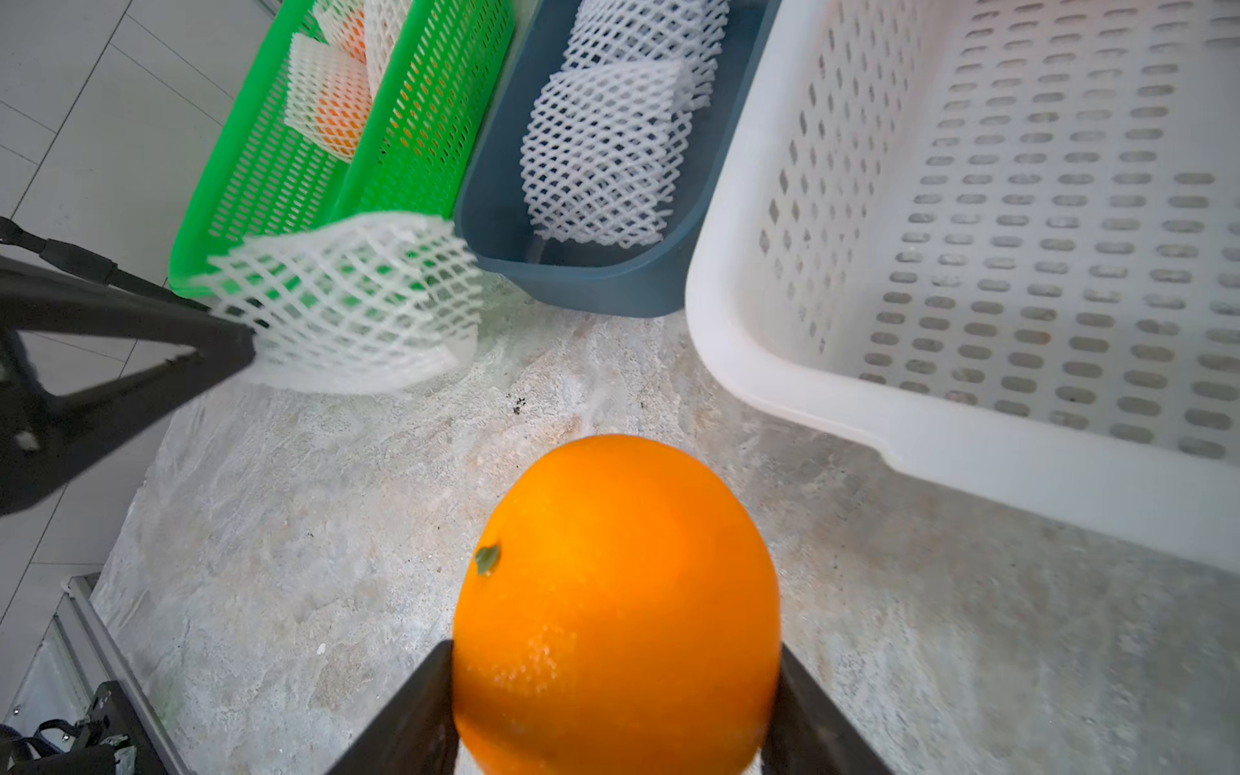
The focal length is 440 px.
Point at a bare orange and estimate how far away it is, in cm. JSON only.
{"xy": [617, 577], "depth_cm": 7.4}
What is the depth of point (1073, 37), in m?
0.19
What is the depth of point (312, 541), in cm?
35.7
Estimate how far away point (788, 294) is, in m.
0.16
